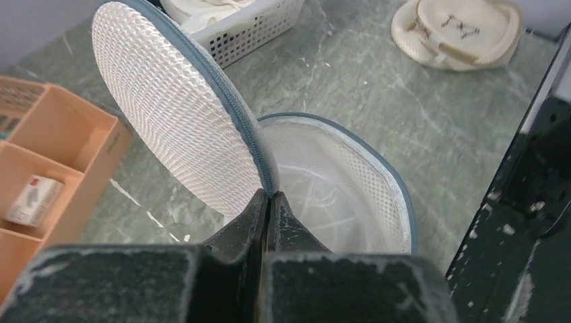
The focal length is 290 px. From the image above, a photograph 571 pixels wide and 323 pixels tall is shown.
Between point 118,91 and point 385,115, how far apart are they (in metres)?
0.344

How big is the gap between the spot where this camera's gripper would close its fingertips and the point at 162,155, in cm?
8.5

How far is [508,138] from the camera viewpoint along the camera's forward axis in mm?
389

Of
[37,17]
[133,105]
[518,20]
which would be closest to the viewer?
[133,105]

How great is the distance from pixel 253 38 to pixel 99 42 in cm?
32.8

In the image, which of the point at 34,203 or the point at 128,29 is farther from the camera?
the point at 34,203

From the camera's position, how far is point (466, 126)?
400 mm

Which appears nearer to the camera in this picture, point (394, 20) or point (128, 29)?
point (128, 29)

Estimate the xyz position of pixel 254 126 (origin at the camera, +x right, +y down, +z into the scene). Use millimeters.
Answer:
(-13, -15, 121)

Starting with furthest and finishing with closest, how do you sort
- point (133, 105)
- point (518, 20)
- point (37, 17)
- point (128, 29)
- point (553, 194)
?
point (37, 17)
point (518, 20)
point (553, 194)
point (133, 105)
point (128, 29)

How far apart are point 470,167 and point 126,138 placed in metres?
0.456

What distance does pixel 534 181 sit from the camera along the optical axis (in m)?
0.350

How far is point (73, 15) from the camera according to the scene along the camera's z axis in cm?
51.9

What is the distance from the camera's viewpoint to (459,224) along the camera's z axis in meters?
0.338

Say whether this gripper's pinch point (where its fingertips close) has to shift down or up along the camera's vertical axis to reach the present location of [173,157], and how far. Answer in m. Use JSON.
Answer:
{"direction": "up", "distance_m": 0.021}

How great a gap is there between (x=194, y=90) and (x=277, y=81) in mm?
341

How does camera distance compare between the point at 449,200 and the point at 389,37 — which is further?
the point at 389,37

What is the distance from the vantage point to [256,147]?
0.124m

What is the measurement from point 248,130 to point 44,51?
22.73 inches

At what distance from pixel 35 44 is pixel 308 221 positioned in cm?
55.5

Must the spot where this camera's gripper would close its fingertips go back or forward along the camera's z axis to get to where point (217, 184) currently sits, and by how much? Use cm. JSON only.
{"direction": "forward", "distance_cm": 1.9}

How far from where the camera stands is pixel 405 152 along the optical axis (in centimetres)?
38.4

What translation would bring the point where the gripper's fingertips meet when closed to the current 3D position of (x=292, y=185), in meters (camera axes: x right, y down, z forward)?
(0.015, 0.009, 0.200)

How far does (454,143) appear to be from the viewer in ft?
1.275

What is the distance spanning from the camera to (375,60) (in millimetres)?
463

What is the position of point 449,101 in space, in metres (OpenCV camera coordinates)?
(0.240, -0.090, 0.421)

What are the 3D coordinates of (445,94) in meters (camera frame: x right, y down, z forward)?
(0.238, -0.102, 0.428)
